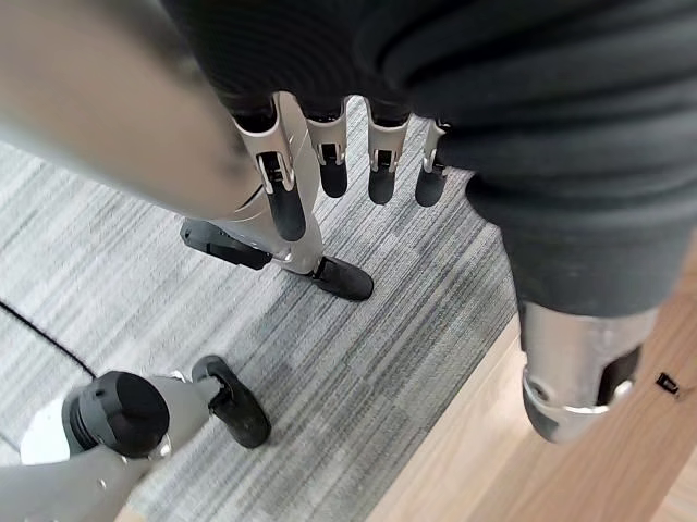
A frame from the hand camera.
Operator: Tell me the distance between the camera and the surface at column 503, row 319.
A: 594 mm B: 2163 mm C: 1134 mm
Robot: A
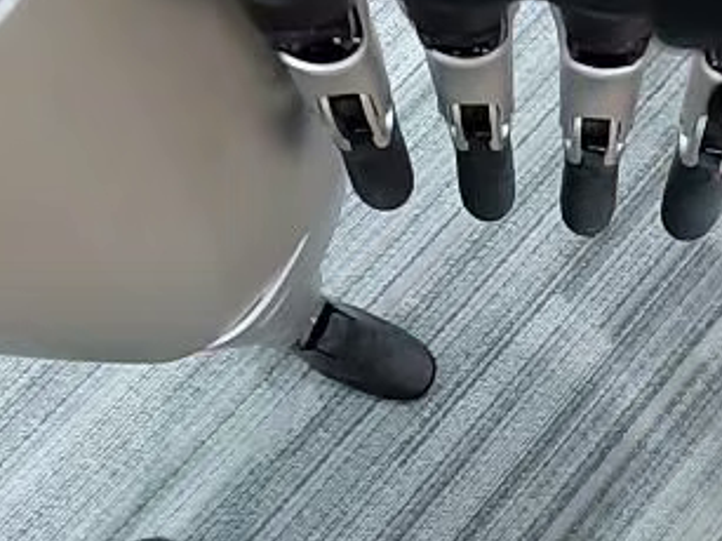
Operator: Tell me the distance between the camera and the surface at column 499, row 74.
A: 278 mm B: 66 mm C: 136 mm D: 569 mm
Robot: C
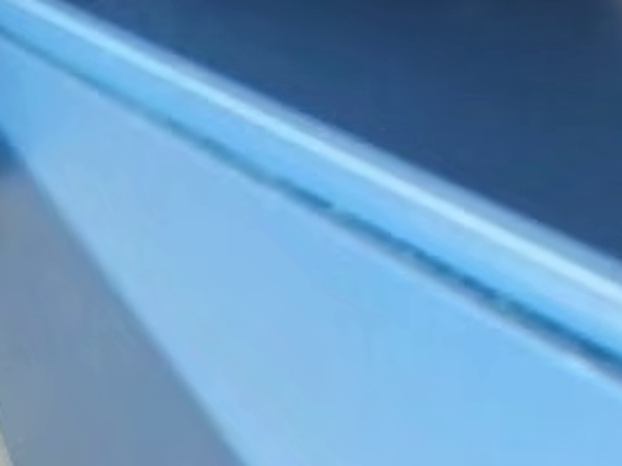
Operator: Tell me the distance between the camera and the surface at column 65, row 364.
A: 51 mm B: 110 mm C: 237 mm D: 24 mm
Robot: B
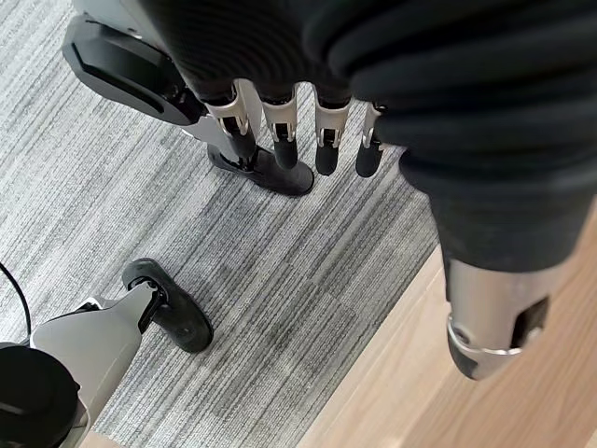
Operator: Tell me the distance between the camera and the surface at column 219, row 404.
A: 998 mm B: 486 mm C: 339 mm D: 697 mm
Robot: B
